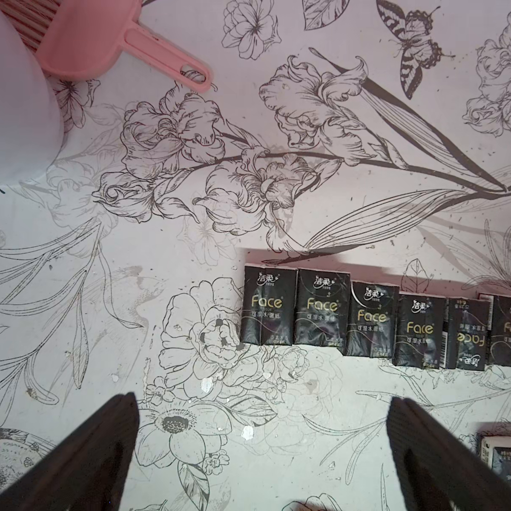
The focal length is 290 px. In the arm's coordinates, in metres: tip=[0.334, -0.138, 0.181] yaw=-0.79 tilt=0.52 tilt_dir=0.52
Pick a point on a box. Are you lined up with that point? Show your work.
Box: pixel (373, 305)
Spot straight below the gripper: (241, 321)
Error right in the image ~ 0.116 m
Error up in the image ~ 0.010 m
Image right, in the arm's axes = (cos(yaw), sin(yaw)) = (cos(-0.79), sin(-0.79)) = (0.704, -0.710)
Image up, in the arm's axes = (-sin(yaw), cos(yaw)) = (0.710, 0.704)
Move = error right * image right + error up * image up = 0.116 * (0.704, -0.710) + 0.010 * (0.710, 0.704) = (0.089, -0.075) m
Target = tip + move = (0.334, -0.138) + (0.089, -0.075) = (0.423, -0.213) m
Length of the move = sqrt(0.089**2 + (-0.075)**2) = 0.116 m
Lined up (within 0.02 m)? 0.116 >= 0.02, so no
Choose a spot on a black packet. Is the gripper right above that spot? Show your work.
Black packet: pixel (268, 311)
Spot straight below the gripper: (241, 321)
Error right in the image ~ 0.022 m
Error up in the image ~ 0.008 m
Image right, in the arm's axes = (cos(yaw), sin(yaw)) = (cos(-0.79), sin(-0.79)) = (0.704, -0.710)
Image up, in the arm's axes = (-sin(yaw), cos(yaw)) = (0.710, 0.704)
Move = error right * image right + error up * image up = 0.022 * (0.704, -0.710) + 0.008 * (0.710, 0.704) = (0.021, -0.010) m
Target = tip + move = (0.334, -0.138) + (0.021, -0.010) = (0.355, -0.148) m
Length of the move = sqrt(0.021**2 + (-0.010)**2) = 0.023 m
Lined up (within 0.02 m)? 0.023 >= 0.02, so no
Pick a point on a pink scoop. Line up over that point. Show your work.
Pink scoop: pixel (95, 29)
Spot straight below the gripper: (241, 321)
Error right in the image ~ -0.122 m
Error up in the image ~ 0.233 m
Image right, in the arm's axes = (cos(yaw), sin(yaw)) = (cos(-0.79), sin(-0.79)) = (0.704, -0.710)
Image up, in the arm's axes = (-sin(yaw), cos(yaw)) = (0.710, 0.704)
Move = error right * image right + error up * image up = -0.122 * (0.704, -0.710) + 0.233 * (0.710, 0.704) = (0.080, 0.251) m
Target = tip + move = (0.334, -0.138) + (0.080, 0.251) = (0.414, 0.113) m
Length of the move = sqrt(0.080**2 + 0.251**2) = 0.263 m
Lined up before moving (within 0.02 m)? 0.263 >= 0.02, so no
